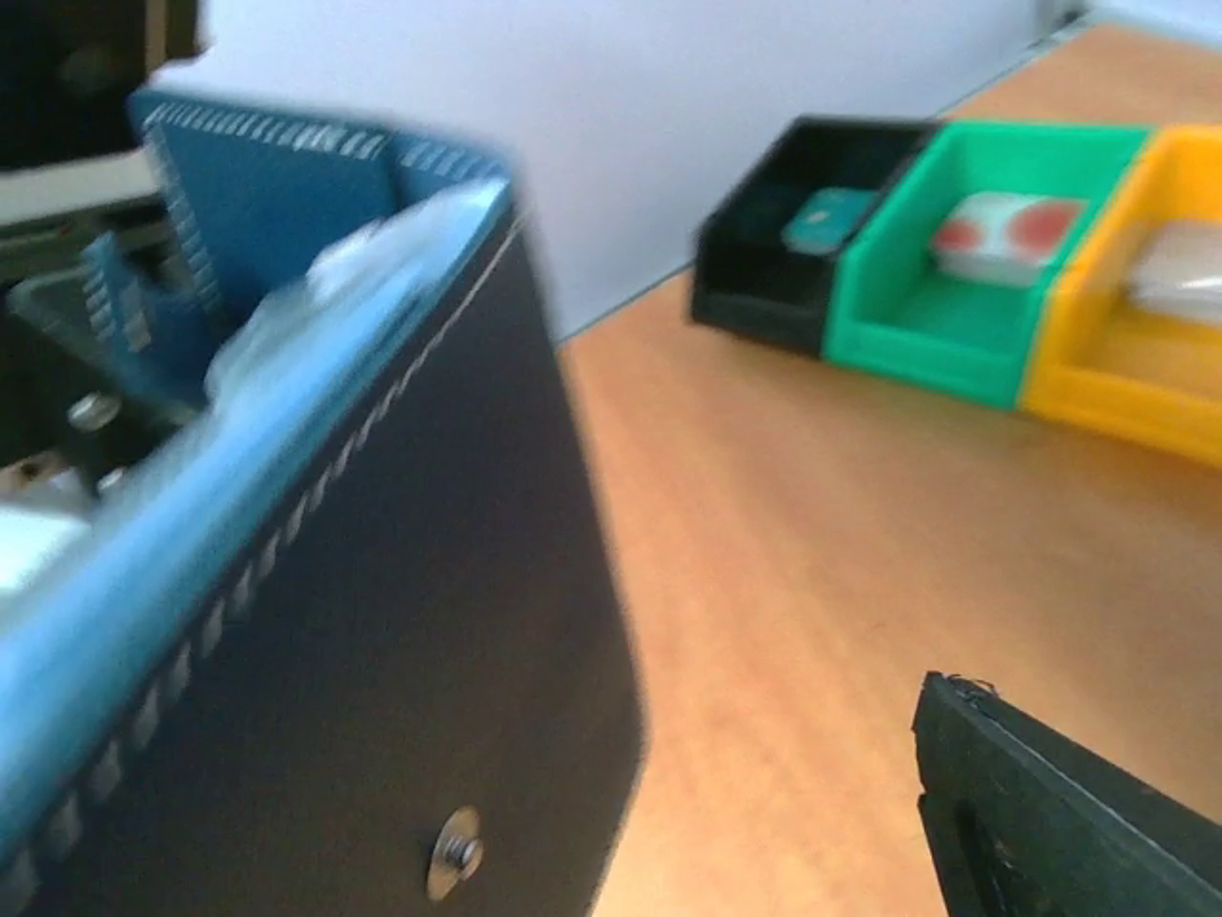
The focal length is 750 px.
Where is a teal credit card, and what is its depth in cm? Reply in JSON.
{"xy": [825, 220], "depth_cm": 58.0}
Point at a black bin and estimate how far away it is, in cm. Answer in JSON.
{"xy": [842, 153], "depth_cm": 56.9}
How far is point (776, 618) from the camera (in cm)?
42.0
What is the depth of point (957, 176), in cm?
50.9
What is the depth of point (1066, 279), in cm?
38.1
